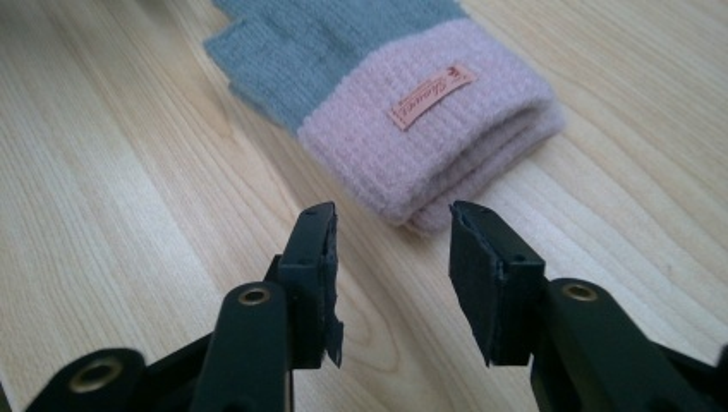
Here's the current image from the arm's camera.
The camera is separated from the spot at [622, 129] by 6.3 inches.
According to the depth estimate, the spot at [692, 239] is 5.6 inches from the camera.
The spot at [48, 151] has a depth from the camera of 6.7 inches.
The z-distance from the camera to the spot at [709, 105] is 6.4 inches.
